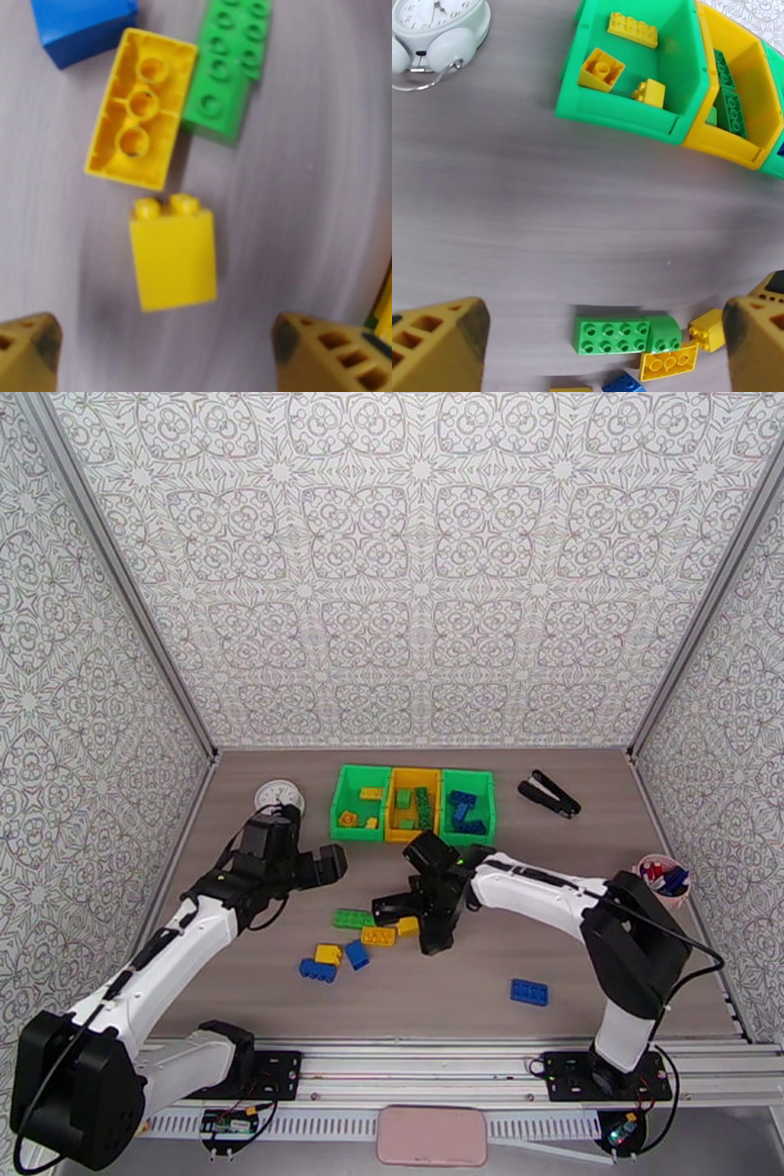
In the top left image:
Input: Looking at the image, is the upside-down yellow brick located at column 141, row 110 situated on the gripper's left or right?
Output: left
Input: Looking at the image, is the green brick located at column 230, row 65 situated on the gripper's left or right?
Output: right
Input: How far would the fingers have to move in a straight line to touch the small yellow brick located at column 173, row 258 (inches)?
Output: around 1.1 inches
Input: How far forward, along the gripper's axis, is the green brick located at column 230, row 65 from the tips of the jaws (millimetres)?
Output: around 53 millimetres
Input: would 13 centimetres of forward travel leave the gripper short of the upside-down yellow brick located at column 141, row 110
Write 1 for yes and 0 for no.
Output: 0
